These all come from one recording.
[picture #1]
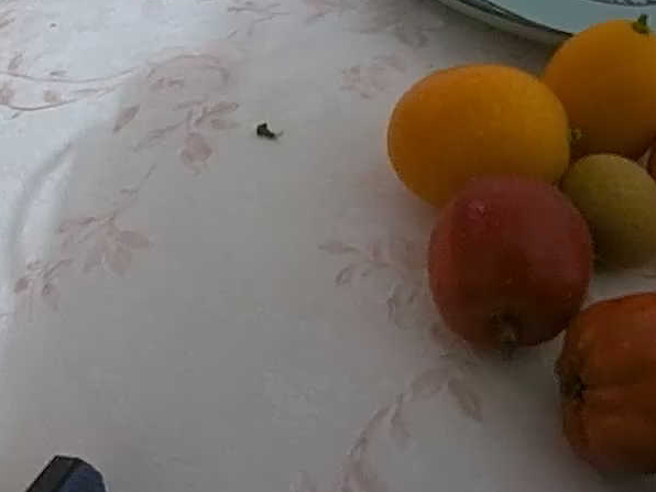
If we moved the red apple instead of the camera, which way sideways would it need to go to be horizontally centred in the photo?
Left.
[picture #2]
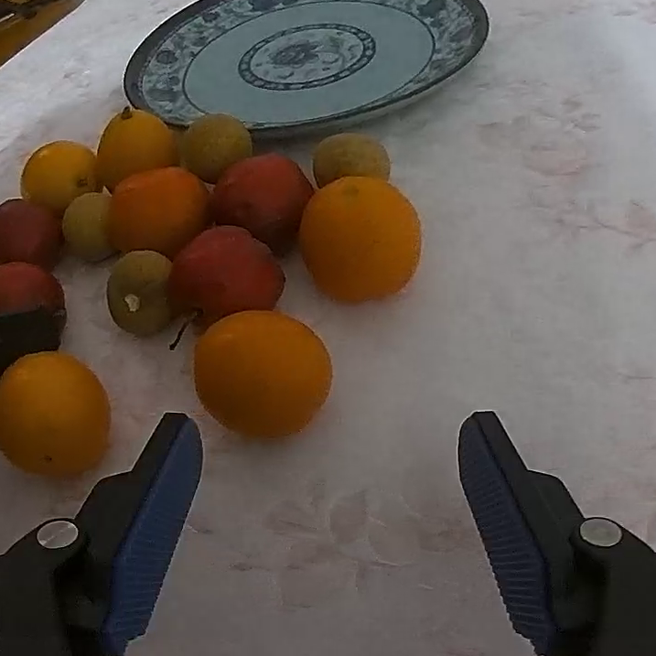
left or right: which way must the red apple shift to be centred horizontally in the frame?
Right.
